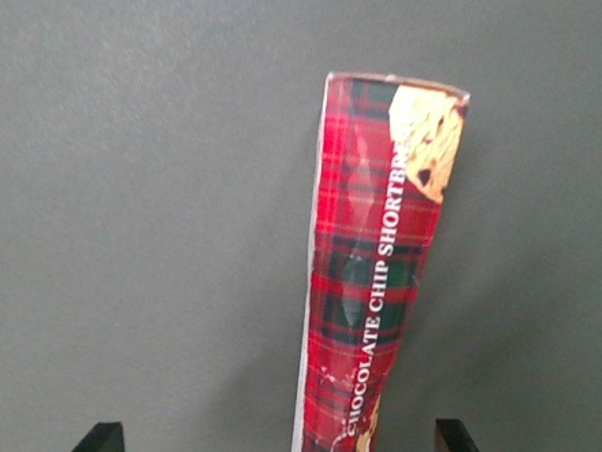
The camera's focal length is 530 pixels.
Can you tell how far the box at (x=367, y=326) is from the camera (millimetres)?
=> Depth: 152 millimeters.
Tell me the distance from the viewpoint to pixel (x=136, y=29). Report lengths in millimetres.
=> The depth is 227 millimeters.
Based on this photo, what's the distance between pixel (x=190, y=255) and the box at (x=367, y=326) (millimetres)?
=> Estimated: 114 millimeters.
What's the depth of pixel (x=190, y=255) in this frame (millimetres)?
=> Approximately 241 millimeters.
please estimate depth for pixel (x=130, y=208)
Report lengths in millimetres.
=> 238 millimeters.
